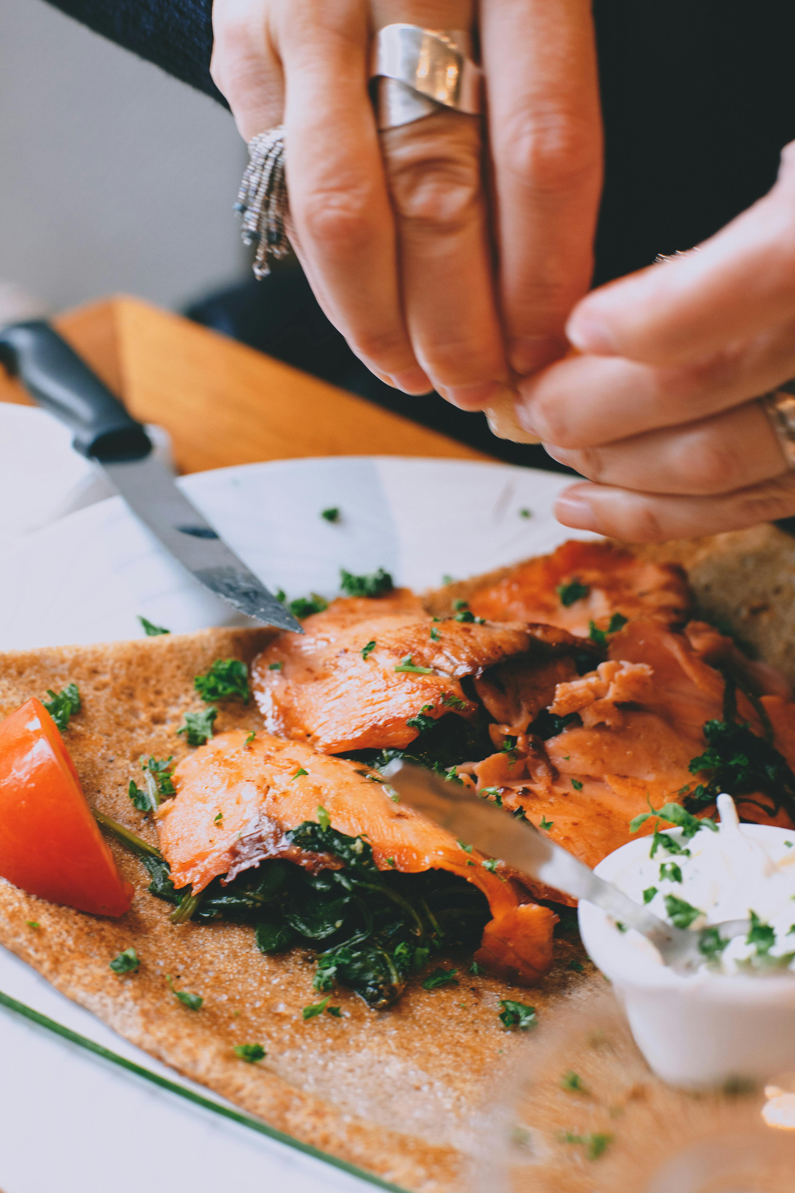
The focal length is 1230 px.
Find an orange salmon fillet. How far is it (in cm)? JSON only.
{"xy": [349, 809], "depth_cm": 29.3}
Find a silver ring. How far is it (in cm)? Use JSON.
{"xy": [265, 199], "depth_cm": 25.5}
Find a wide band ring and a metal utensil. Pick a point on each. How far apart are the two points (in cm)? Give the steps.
Wide band ring: pixel (423, 74), depth ≈ 22.0 cm
Metal utensil: pixel (540, 859), depth ≈ 23.8 cm
Offset across the image ≈ 14.6 cm
Depth offset = 23.8 - 22.0 = 1.8 cm
Distance = √(offset across the image² + depth offset²) = √(14.6² + 1.8²) = 14.7 cm
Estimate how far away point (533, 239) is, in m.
0.225
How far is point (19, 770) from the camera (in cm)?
28.5
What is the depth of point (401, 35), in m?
0.222
